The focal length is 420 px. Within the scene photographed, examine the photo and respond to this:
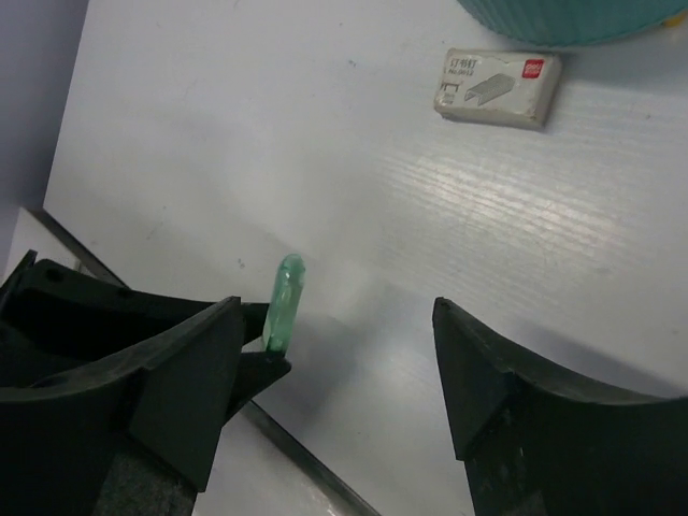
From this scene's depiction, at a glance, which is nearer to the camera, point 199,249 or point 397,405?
point 397,405

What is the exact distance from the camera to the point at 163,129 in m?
0.386

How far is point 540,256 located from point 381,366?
105 mm

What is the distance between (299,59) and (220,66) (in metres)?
0.089

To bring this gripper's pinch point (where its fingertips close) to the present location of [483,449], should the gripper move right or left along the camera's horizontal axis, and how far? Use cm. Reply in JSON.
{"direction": "right", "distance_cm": 3.4}

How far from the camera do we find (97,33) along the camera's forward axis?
1.578 feet

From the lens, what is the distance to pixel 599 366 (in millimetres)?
179

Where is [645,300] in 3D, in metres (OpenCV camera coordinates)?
(0.120, 0.019, 0.171)

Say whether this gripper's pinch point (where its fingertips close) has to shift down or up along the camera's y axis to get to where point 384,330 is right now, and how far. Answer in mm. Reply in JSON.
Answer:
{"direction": "down", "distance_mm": 24}

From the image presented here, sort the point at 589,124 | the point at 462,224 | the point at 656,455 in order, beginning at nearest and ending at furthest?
the point at 656,455
the point at 589,124
the point at 462,224

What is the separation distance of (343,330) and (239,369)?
7.4cm

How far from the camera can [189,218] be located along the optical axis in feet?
1.161

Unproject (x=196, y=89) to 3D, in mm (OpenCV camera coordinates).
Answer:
(-136, -143, 362)

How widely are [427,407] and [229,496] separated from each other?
6.98 inches

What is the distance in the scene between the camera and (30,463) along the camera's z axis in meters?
0.056

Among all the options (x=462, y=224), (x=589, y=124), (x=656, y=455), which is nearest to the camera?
(x=656, y=455)

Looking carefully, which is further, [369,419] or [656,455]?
[369,419]

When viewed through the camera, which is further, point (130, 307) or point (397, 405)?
point (397, 405)

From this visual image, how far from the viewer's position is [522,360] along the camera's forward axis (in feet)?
0.294

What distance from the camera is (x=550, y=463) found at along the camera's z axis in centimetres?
6.1

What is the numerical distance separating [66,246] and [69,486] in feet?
1.663

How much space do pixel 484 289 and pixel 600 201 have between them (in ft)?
0.213

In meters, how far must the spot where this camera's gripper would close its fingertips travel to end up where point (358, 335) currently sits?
0.106

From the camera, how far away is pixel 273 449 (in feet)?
0.922

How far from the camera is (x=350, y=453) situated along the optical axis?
0.248 m

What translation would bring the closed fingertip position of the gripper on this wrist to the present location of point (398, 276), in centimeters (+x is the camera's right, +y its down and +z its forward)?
(3.1, -0.7, 8.9)

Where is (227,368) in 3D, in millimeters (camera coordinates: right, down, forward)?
(-38, 35, 128)
